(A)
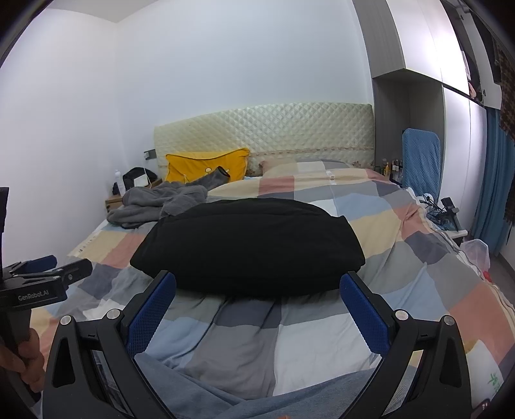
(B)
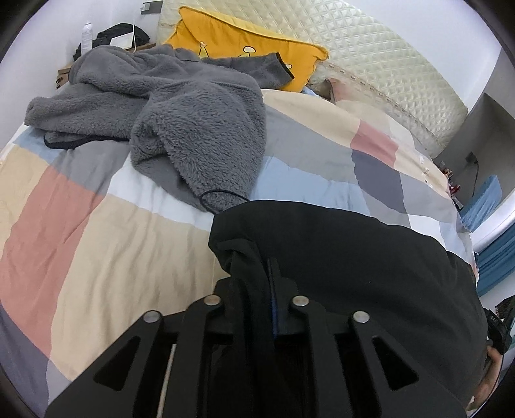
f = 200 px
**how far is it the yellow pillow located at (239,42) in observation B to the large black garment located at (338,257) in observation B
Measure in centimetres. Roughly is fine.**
76 centimetres

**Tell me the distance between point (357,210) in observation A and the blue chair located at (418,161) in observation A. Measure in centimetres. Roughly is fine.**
65 centimetres

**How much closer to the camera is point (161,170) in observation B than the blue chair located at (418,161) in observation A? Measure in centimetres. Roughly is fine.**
62 centimetres

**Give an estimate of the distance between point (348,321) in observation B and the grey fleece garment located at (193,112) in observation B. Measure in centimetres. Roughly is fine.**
25 centimetres

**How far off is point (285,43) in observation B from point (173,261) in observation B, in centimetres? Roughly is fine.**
76 centimetres

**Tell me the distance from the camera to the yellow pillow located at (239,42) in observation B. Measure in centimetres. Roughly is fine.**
52 centimetres

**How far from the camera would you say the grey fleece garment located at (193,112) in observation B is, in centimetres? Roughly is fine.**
21 centimetres

